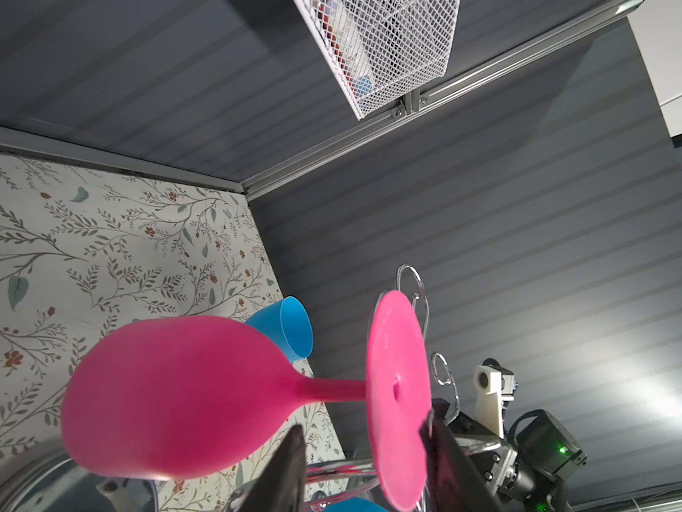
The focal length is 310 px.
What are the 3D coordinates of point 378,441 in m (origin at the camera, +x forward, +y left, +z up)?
(0.095, -0.012, -0.054)

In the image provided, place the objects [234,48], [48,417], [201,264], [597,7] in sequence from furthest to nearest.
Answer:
1. [597,7]
2. [201,264]
3. [234,48]
4. [48,417]

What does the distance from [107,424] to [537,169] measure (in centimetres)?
81.1

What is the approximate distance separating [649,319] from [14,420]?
3.405ft

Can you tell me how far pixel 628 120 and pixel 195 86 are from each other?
33.05 inches

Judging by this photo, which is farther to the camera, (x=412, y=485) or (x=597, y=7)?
(x=597, y=7)

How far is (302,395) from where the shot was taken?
0.146m

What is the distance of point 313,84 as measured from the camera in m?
0.521

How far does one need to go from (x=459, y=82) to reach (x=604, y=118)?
32.3 centimetres

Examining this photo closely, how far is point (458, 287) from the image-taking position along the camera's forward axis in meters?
0.743

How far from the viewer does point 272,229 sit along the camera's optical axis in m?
0.858

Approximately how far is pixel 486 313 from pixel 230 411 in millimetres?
719

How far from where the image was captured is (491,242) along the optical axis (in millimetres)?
716

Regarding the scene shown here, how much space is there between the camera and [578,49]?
0.643 meters

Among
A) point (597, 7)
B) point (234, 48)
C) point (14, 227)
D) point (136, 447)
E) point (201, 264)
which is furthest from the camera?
point (597, 7)

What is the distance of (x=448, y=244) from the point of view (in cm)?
74.1

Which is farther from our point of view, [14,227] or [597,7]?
[597,7]

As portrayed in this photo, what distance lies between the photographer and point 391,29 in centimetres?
29.1

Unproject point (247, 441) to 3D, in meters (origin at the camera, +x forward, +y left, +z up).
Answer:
(0.146, 0.042, -0.080)

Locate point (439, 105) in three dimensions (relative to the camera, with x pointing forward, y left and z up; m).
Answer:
(0.721, -0.235, 0.330)

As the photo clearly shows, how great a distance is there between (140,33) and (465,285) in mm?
705

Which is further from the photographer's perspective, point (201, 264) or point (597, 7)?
point (597, 7)

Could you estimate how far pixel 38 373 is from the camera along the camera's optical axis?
0.311 meters
